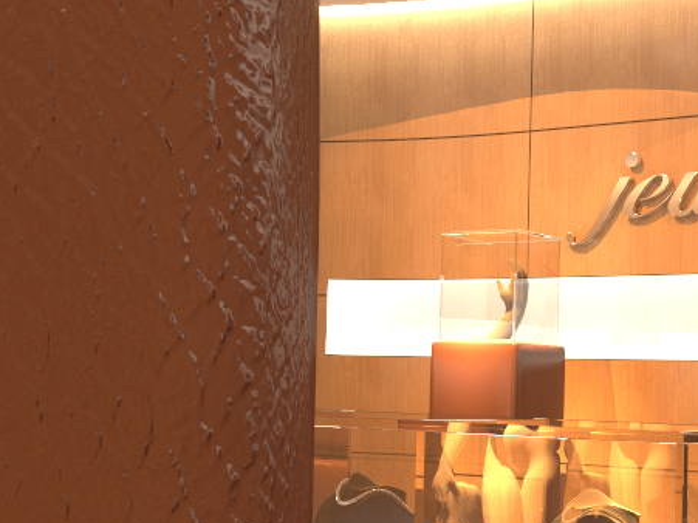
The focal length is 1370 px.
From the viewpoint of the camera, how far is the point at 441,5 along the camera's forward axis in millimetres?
7290

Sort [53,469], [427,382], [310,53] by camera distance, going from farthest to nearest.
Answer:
[427,382] > [310,53] > [53,469]

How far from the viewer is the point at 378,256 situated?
7.31 meters

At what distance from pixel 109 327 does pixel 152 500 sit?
0.11 feet

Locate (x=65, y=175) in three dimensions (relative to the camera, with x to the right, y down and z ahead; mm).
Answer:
(-53, -16, 261)

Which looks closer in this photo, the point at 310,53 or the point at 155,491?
the point at 155,491

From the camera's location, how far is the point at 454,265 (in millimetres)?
6224

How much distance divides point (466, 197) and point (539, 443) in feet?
14.3

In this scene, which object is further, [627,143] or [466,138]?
[466,138]

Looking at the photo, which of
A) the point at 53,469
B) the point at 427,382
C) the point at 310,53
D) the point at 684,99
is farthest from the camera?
the point at 427,382

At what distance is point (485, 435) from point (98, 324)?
267cm

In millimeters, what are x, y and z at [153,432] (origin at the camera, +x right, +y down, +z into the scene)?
(-37, 33, 262)

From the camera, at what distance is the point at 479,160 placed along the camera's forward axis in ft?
23.3

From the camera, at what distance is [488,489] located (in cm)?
287

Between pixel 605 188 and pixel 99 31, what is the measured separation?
21.4 feet

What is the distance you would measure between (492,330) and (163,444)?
5846mm

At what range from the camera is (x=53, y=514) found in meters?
0.26

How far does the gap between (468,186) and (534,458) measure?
173 inches

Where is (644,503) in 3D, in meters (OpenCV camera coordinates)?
(0.58, 0.48, 2.65)

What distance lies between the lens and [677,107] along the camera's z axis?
254 inches

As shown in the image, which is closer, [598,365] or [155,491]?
[155,491]

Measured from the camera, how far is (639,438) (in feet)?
8.77

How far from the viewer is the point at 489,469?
2875 mm
